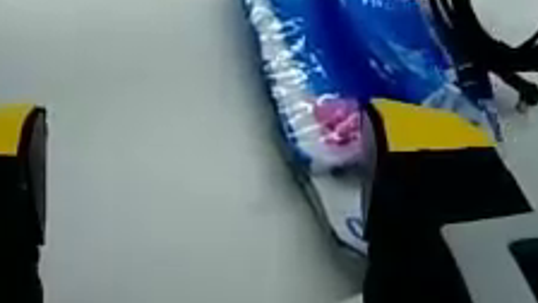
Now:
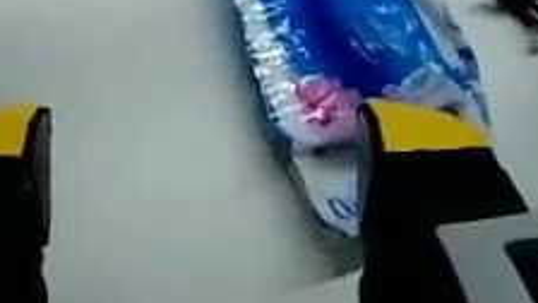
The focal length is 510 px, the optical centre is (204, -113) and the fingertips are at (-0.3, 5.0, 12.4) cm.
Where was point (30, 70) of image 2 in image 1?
[41, 87]
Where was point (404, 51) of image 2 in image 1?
[423, 73]
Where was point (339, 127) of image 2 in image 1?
[358, 147]
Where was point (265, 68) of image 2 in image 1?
[283, 88]
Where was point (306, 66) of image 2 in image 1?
[323, 85]
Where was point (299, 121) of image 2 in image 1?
[317, 141]
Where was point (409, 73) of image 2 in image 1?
[428, 94]
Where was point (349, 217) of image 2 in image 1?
[363, 233]
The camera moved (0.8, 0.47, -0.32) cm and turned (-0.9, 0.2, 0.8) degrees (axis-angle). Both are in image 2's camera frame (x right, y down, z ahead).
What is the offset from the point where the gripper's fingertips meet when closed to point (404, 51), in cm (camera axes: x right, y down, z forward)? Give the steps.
Same point in image 1: (423, 73)
Lens distortion: too large to triangulate
Estimated depth ≈ 20.6 cm
Right of the camera ≈ 8.9 cm
Down from the camera ≈ 7.3 cm
Offset = (right, down, depth) - fingertips = (8.9, 7.3, 20.6) - (-0.3, 5.0, 12.4) = (9.2, 2.3, 8.2) cm
Between the fingers? no
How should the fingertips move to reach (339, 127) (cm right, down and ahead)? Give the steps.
Same point in image 1: (358, 147)
Lens distortion: too large to triangulate
Estimated depth ≈ 20.0 cm
Right of the camera ≈ 5.9 cm
Down from the camera ≈ 10.5 cm
Offset = (right, down, depth) - fingertips = (5.9, 10.5, 20.0) - (-0.3, 5.0, 12.4) = (6.2, 5.5, 7.6) cm
Between the fingers? no
